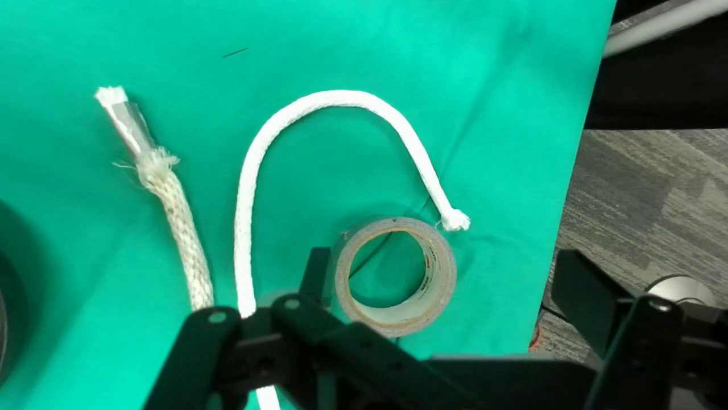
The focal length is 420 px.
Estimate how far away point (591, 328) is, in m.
0.14
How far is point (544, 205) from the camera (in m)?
0.40
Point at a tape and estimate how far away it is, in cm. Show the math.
Location: (400, 319)
Edges: (380, 220), (410, 333)
Size in pixels = √((410 − 380)² + (333 − 220)²) = 117 px
Actual size ≈ 9.4 cm
Depth = focal length × actual size / size in pixels = 420 × 9.4 / 117 = 33.7 cm
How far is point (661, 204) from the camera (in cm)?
130.9
